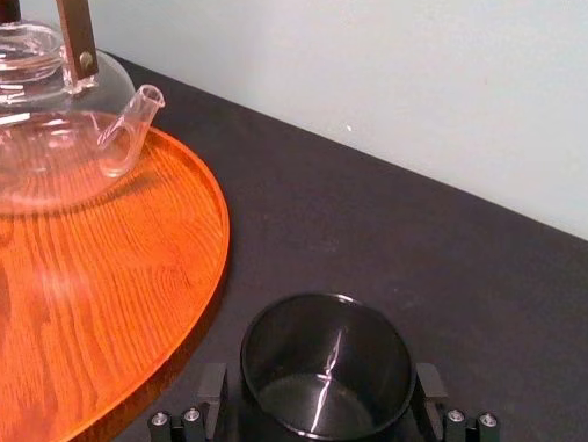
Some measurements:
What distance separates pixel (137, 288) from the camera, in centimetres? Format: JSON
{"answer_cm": 25.6}
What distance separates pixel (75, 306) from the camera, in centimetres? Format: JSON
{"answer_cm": 24.2}
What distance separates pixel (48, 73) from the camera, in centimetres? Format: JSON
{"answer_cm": 27.2}
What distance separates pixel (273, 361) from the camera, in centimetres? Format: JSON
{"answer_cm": 19.6}
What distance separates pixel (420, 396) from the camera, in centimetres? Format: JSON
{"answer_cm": 16.4}
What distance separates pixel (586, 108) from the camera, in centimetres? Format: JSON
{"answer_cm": 30.8}
